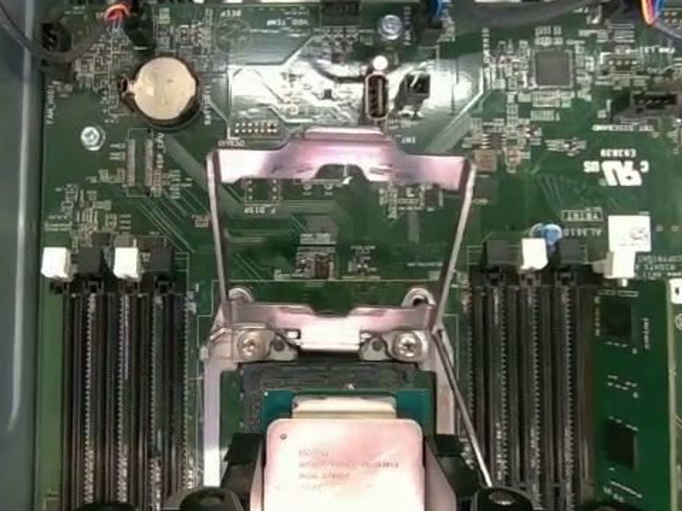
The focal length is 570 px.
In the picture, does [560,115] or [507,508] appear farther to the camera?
[560,115]

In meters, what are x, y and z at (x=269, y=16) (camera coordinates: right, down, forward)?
(-0.023, -0.077, 0.177)

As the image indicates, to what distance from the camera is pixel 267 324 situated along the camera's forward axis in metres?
0.17

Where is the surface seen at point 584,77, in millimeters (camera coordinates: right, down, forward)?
(78, -57, 182)

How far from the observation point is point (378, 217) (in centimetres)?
17.6

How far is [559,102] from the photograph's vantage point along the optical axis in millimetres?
181

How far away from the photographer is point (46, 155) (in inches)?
6.75

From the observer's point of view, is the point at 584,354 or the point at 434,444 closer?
the point at 434,444

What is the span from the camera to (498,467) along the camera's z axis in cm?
17.4

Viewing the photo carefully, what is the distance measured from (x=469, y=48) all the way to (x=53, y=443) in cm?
17.8

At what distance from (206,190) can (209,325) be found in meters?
0.04

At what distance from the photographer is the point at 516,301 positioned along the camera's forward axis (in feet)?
0.57

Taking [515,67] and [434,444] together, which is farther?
[515,67]

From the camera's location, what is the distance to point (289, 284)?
0.571 ft

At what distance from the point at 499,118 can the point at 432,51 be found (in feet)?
0.10

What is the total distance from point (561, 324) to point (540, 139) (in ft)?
0.19

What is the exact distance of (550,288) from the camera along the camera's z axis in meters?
0.17
